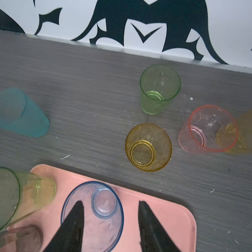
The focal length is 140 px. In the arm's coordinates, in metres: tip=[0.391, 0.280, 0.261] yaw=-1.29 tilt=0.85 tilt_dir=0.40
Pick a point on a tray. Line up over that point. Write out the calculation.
Tray: at (177, 216)
Going straight down, the gripper lands at: (120, 196)
Offset right in the picture ≈ 0.110 m
Offset up in the picture ≈ -0.042 m
Picture right, in the arm's axes = (cos(yaw), sin(yaw)) = (cos(-1.29), sin(-1.29)) = (0.277, -0.961)
Picture up, in the arm's axes = (-sin(yaw), cos(yaw)) = (0.961, 0.277)
Move = offset right × picture right + offset up × picture up = 0.110 × (0.277, -0.961) + (-0.042) × (0.961, 0.277) = (-0.010, -0.117) m
New position = tip + move = (0.391, 0.280) + (-0.010, -0.117) = (0.381, 0.163) m
Length of the move = √((-0.010)² + (-0.117)²) = 0.117 m
Lined up before moving (within 0.02 m)? 0.117 ≥ 0.02, so no
